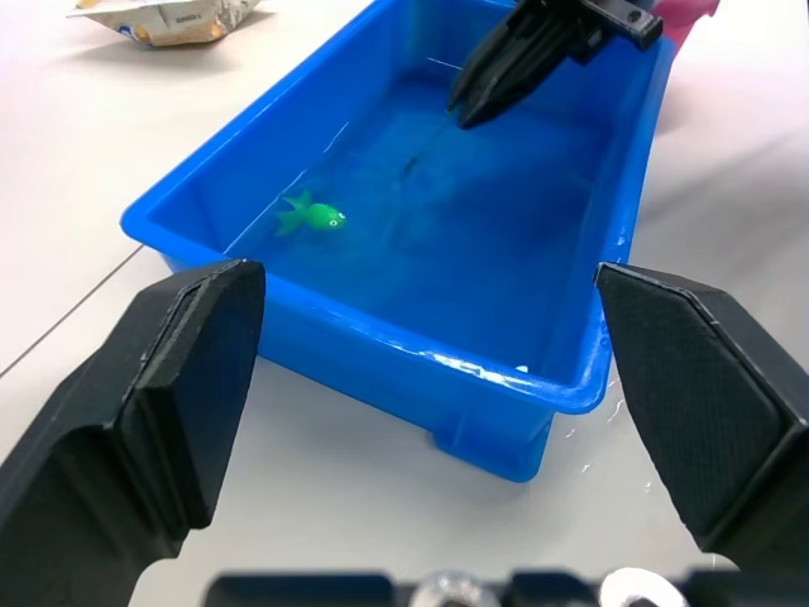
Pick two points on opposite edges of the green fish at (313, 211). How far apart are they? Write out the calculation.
Physical size ≈ 3.2 cm
Edge pixels: (277, 215), (335, 209)
Apparent size = √((335 - 277)² + (215 - 209)²) = 58 px
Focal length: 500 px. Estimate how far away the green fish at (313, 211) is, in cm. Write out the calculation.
Depth = focal length × physical size / apparent size = 500 × 3.2 / 58 = 27.6 cm
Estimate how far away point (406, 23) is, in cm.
34.2
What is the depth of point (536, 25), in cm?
26.1
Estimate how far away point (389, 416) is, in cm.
22.9
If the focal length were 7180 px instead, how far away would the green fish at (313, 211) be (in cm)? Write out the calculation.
Depth = focal length × physical size / apparent size = 7180 × 3.2 / 58 = 396.1 cm
